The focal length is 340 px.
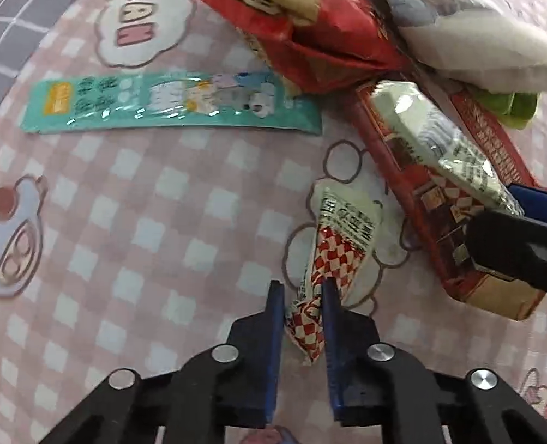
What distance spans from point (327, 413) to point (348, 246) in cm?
7.7

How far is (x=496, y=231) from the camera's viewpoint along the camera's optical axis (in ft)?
0.27

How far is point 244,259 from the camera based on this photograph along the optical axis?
140 millimetres

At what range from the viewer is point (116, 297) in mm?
131

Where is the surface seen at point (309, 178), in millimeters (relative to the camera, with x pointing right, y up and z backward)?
(16, 20, -149)

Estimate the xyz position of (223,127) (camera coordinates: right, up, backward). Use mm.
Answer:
(-23, 43, -149)

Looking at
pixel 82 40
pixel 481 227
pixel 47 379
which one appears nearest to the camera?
pixel 481 227

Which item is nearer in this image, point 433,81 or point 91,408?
point 91,408

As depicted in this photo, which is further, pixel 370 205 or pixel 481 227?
pixel 370 205

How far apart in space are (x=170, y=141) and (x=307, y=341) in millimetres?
106

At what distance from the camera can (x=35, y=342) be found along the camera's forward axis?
0.12m

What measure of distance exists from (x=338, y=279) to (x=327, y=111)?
0.08 meters

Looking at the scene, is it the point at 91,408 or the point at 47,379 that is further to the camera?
the point at 47,379

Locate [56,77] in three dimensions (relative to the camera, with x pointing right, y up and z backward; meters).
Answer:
(-0.122, 0.077, -0.145)

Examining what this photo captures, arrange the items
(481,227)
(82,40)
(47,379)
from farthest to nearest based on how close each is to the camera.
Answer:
(82,40), (47,379), (481,227)

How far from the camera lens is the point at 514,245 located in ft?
0.26

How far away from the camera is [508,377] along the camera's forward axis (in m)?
0.14

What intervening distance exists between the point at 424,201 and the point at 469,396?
0.10 meters

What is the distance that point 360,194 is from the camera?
150mm

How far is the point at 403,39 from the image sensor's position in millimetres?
141

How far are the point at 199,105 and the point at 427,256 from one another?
12.8cm

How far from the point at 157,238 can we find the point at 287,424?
0.325 ft

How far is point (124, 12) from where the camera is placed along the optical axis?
15.5 centimetres
